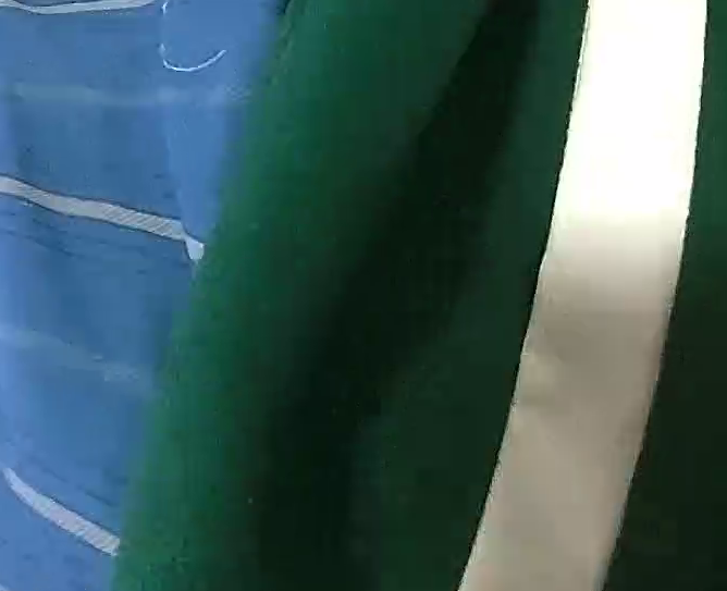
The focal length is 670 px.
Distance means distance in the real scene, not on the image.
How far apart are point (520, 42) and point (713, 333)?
0.07 meters

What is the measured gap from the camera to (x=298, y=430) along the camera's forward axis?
0.10 meters

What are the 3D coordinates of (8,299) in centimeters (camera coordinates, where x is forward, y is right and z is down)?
(15.4, -9.1, -0.2)

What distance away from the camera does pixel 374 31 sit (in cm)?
10.5

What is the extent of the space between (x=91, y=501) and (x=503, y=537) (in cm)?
8.7

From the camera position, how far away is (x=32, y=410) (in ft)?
0.47

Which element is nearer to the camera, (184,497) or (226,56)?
(184,497)

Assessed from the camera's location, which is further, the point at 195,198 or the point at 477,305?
the point at 195,198

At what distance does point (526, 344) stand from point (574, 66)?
0.06 metres

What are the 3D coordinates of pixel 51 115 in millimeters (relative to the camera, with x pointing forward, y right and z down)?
(168, -86, -53)

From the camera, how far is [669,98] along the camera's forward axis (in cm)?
11.3

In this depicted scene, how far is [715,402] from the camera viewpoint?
0.10 metres

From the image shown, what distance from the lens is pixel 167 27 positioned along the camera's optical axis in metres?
0.16

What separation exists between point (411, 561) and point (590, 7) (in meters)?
0.11

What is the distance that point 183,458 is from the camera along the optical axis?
92 millimetres

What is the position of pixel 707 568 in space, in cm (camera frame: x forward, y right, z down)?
(9.0, 5.5, 4.2)

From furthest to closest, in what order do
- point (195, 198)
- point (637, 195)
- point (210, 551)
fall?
point (195, 198), point (637, 195), point (210, 551)

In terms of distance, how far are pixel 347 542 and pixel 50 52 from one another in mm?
166

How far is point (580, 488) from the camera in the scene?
0.10 metres

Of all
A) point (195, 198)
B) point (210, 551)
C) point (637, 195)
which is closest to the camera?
point (210, 551)

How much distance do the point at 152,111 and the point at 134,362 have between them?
6.1 centimetres

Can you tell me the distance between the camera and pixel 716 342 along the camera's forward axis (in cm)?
10.0
